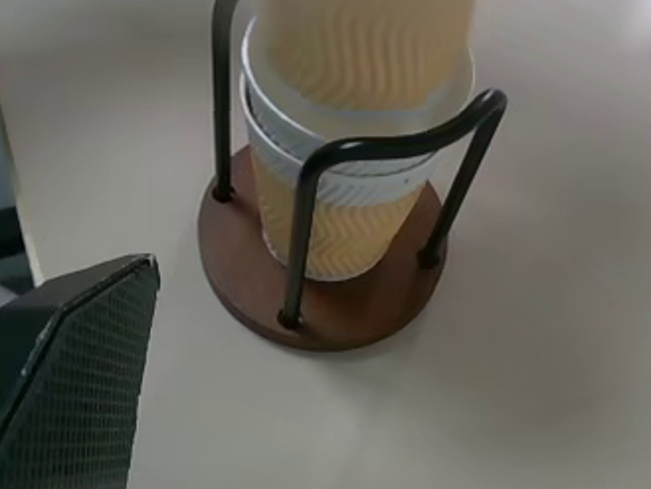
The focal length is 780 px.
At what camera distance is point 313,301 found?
0.316 metres

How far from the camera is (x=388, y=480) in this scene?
0.958 ft

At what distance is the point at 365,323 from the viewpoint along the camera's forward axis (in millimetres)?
314

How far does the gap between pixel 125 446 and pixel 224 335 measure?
0.220 metres

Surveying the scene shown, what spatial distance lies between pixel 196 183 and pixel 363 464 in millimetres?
137

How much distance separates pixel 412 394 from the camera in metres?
0.308

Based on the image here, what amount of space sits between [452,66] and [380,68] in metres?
0.024

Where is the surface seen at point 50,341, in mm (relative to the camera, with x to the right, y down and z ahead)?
(-25, 9, 73)

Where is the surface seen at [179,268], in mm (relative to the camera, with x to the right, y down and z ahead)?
(-60, 9, 323)

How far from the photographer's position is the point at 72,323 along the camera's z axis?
77 millimetres

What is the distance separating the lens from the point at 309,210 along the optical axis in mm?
239

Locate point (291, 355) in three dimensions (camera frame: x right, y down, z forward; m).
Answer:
(-0.013, 0.043, 0.311)

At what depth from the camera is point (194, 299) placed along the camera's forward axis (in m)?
0.317

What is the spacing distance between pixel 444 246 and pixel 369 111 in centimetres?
12.9

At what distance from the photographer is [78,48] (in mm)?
372

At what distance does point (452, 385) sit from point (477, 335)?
0.080 ft

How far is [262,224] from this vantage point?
311mm
